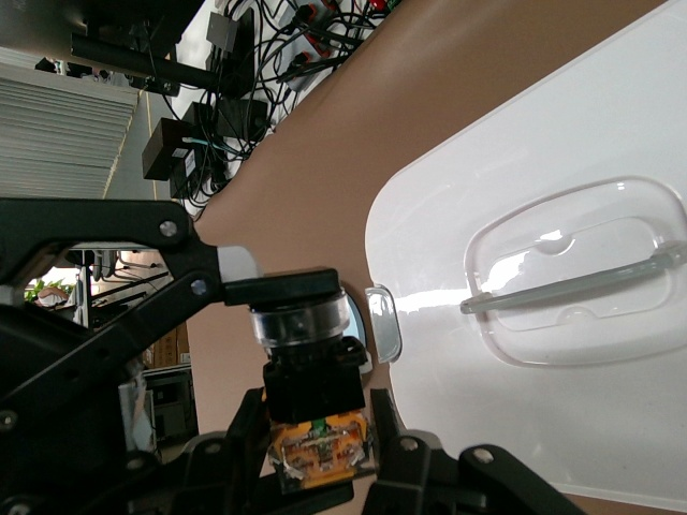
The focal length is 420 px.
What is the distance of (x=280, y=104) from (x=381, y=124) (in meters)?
0.307

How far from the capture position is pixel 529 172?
0.252 metres

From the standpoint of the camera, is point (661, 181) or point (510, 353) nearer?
point (661, 181)

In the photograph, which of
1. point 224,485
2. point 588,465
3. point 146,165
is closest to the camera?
point 224,485

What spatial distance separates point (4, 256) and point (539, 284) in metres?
0.251

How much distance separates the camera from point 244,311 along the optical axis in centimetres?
94.9

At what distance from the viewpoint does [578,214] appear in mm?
231

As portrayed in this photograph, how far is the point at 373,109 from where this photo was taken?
0.582 m

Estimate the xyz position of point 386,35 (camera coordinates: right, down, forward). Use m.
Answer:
(0.055, -0.302, 0.557)

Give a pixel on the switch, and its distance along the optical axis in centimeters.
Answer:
[315,392], 13.1 centimeters

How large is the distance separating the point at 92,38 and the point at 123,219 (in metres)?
0.893

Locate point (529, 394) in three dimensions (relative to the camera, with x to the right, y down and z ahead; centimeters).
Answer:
(11.2, 8.3, 25.3)

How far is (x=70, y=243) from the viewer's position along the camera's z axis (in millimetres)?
121

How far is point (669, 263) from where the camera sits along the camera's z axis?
0.645 ft

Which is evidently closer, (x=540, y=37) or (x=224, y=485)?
(x=224, y=485)

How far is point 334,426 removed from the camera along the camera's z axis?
133 millimetres

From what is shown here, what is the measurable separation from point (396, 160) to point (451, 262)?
28.3cm

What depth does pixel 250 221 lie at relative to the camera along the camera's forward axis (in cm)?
89.3
